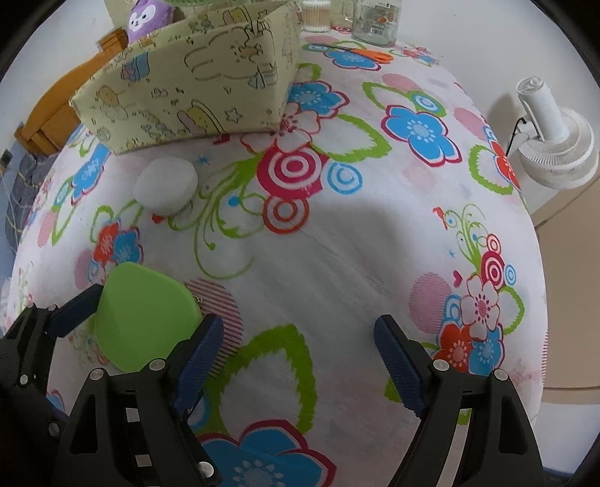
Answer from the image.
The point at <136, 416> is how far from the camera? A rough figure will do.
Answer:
10 centimetres
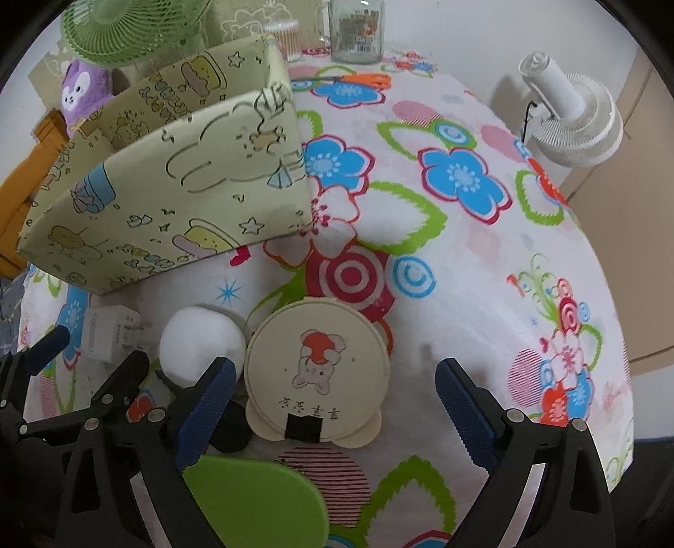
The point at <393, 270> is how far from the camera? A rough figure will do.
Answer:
15 centimetres
